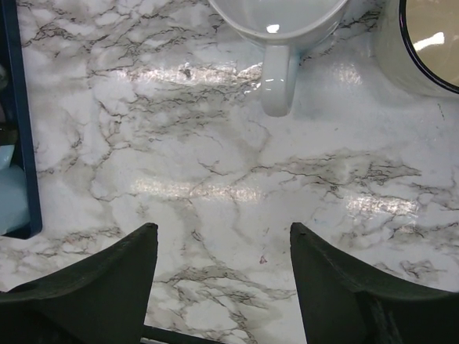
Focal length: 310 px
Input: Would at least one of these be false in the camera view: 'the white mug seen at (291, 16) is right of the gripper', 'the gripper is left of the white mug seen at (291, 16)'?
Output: No
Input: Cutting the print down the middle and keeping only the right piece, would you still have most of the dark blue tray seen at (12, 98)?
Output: No
